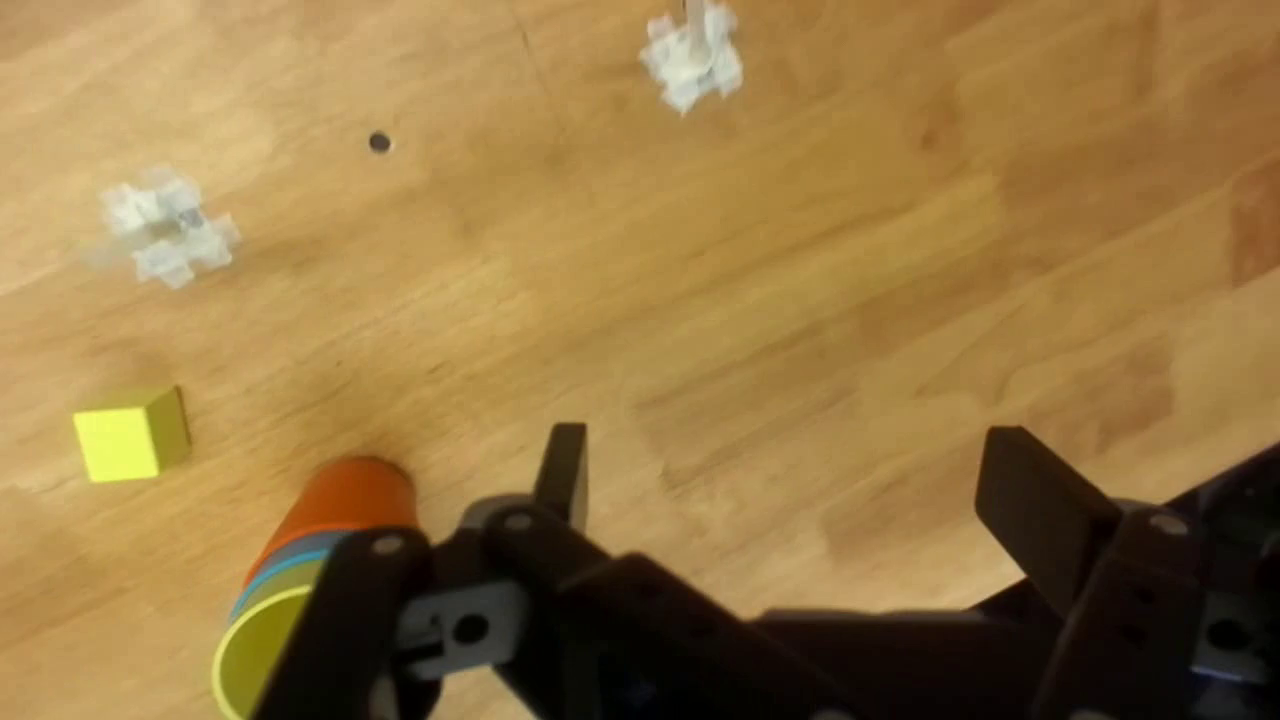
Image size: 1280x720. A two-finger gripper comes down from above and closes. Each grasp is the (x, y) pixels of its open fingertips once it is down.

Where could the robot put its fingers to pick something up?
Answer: [[71, 433], [201, 401]]

